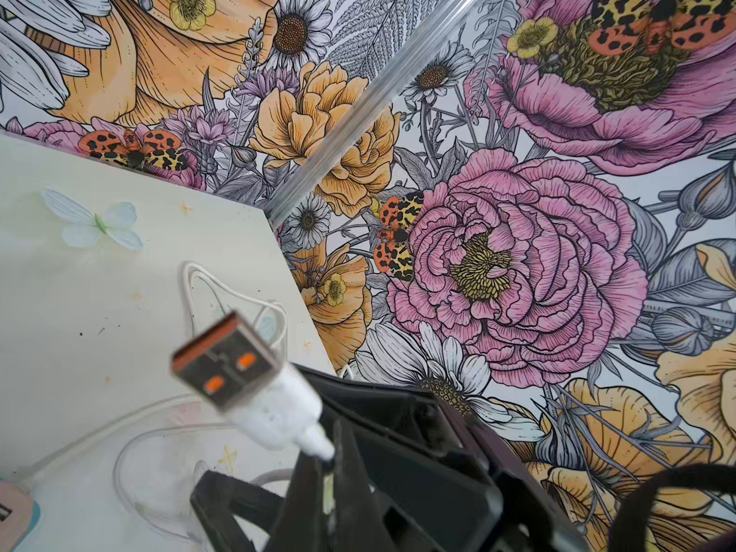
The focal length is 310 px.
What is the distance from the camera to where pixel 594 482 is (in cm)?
45.0

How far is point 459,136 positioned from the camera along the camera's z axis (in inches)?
21.52

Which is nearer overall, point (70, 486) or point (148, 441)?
point (70, 486)

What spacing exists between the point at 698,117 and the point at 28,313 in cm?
75.5

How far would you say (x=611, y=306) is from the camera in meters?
0.445

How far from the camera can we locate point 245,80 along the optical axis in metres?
0.459

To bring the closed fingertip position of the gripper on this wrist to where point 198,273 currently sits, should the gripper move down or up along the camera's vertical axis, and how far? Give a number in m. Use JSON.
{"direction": "up", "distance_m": 0.051}

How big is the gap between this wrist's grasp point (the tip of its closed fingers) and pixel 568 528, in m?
0.073

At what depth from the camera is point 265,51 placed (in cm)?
44.1

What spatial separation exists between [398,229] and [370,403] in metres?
0.483

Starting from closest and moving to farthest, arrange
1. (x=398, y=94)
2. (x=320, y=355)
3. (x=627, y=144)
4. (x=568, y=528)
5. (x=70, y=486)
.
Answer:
(x=568, y=528)
(x=70, y=486)
(x=627, y=144)
(x=320, y=355)
(x=398, y=94)

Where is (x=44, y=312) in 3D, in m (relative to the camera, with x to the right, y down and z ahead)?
(-0.317, 0.034, 0.268)

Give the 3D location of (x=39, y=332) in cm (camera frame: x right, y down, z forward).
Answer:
(-31.0, 5.0, 25.8)

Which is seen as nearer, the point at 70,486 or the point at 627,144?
the point at 70,486

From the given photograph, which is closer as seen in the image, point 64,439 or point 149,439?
point 64,439

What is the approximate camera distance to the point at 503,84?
20.36 inches

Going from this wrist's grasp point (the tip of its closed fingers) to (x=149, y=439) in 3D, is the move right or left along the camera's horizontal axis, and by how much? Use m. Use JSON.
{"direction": "left", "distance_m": 0.206}

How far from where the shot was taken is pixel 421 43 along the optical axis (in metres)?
0.566

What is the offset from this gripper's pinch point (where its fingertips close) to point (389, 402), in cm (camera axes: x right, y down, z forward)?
(2.0, 0.4, 4.3)

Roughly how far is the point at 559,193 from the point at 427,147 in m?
0.221

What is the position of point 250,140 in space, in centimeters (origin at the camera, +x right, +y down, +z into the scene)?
(-22.4, -23.8, 55.5)

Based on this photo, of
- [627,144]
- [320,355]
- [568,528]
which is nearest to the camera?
[568,528]

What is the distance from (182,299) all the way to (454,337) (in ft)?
1.394

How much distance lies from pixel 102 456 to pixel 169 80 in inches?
17.26

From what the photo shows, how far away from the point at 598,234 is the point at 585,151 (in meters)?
0.111

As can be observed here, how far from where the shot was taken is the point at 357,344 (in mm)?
631

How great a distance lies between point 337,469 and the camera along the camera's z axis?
7.7 cm
